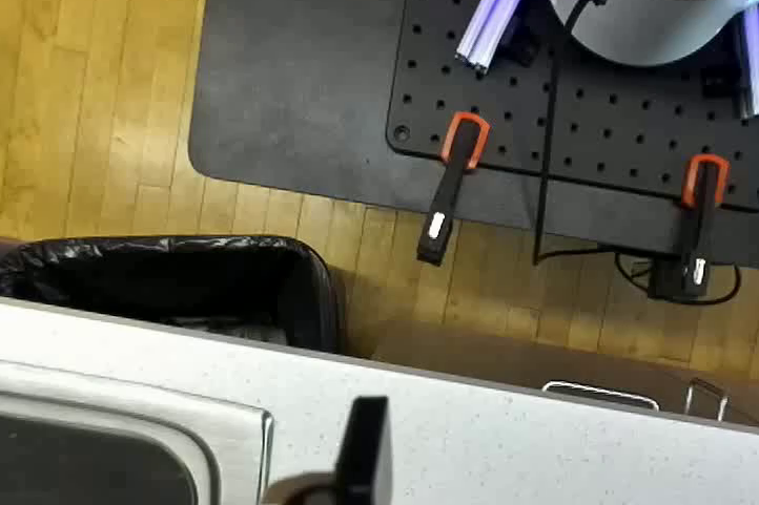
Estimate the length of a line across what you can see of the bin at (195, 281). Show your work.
Real span ≈ 35.8 cm
Edge pixels: (20, 245), (336, 300)
Span in pixels = √((336 - 20)² + (300 - 245)²) = 321 px
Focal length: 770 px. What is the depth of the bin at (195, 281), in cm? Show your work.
Distance = focal length × real span / span in pixels = 770 × 35.8 / 321 = 85.9 cm
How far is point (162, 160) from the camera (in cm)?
134.2
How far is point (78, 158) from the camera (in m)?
1.335
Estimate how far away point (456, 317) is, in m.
1.421
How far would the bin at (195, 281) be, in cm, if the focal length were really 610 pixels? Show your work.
Distance = focal length × real span / span in pixels = 610 × 35.8 / 321 = 68.0 cm
